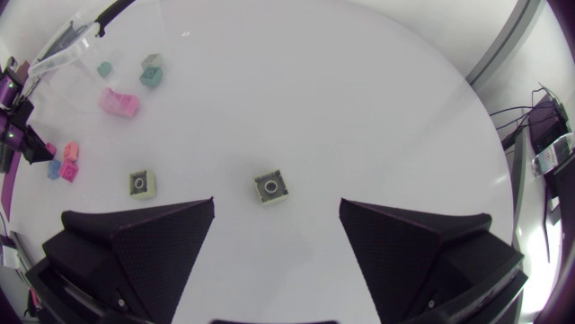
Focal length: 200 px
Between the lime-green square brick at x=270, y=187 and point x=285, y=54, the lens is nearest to the lime-green square brick at x=270, y=187.
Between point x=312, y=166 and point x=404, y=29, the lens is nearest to point x=312, y=166.
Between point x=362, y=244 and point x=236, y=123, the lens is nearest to point x=362, y=244.
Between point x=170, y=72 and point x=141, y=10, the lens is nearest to point x=170, y=72.
